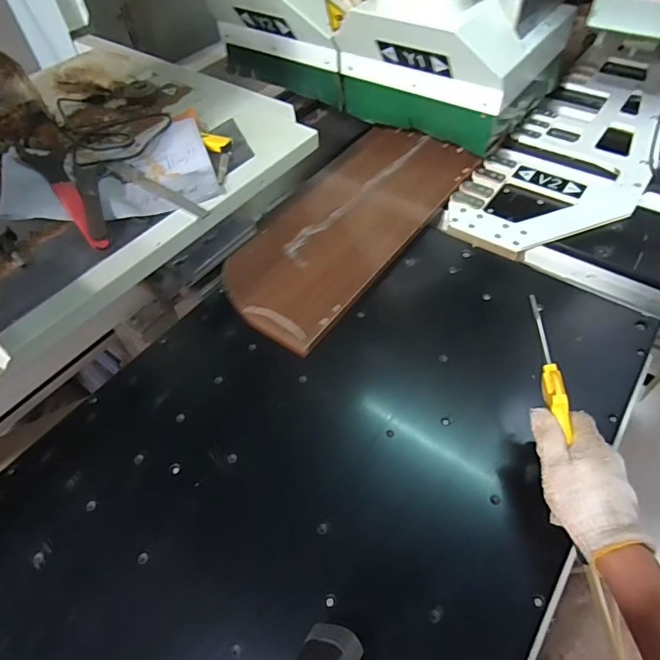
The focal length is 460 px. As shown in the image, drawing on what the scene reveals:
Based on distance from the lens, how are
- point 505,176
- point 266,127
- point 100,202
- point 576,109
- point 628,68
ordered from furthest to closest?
point 628,68 > point 576,109 > point 505,176 > point 266,127 > point 100,202

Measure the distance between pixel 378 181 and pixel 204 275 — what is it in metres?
0.41

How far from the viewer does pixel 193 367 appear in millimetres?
659

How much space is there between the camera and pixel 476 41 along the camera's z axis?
715 millimetres

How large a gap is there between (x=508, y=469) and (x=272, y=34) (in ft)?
3.09

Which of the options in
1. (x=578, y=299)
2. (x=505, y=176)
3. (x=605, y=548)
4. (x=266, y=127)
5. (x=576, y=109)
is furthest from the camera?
(x=576, y=109)

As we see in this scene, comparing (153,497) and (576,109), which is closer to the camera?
(153,497)

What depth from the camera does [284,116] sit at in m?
0.84

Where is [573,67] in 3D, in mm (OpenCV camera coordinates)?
(636, -685, 1198)

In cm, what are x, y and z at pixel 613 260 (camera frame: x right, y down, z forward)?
(47.1, -11.5, 76.2)

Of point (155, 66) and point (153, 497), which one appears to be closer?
point (153, 497)

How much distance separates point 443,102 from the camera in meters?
0.84

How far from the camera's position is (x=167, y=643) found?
46.3cm

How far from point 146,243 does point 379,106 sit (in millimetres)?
572

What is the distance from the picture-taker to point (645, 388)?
777 millimetres

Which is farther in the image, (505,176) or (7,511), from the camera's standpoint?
(505,176)

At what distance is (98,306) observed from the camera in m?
0.60

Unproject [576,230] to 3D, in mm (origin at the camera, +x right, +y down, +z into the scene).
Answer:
(436, -175, 811)

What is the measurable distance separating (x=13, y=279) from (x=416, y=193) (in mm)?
701

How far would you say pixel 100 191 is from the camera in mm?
682

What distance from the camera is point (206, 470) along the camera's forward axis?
1.870ft

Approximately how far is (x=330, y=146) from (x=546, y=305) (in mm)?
807

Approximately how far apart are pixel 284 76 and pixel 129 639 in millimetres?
1106
